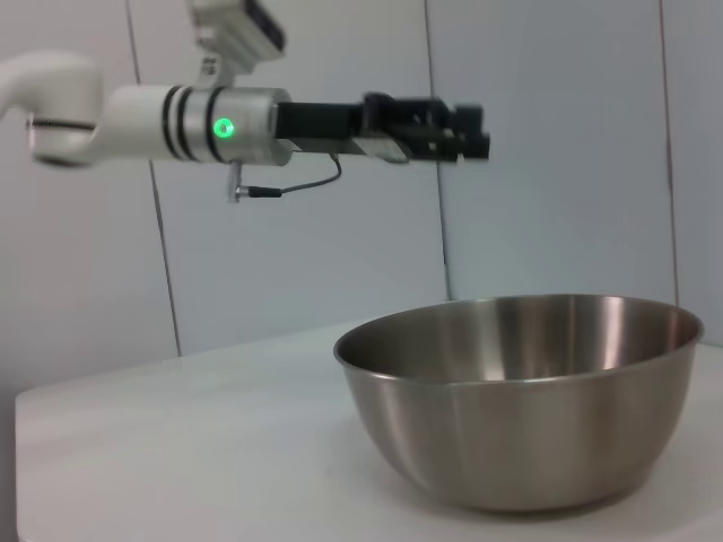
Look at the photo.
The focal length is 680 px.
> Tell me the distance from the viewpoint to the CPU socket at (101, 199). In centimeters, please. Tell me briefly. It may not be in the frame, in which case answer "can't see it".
can't see it
> In the actual world, the bowl at (521, 407) is how far from the spot at (382, 199)? In centimeters, please. Use a full sentence. It may not be in the frame, in which case answer "can't see it".
The distance of the bowl at (521, 407) from the spot at (382, 199) is about 66.8 cm.
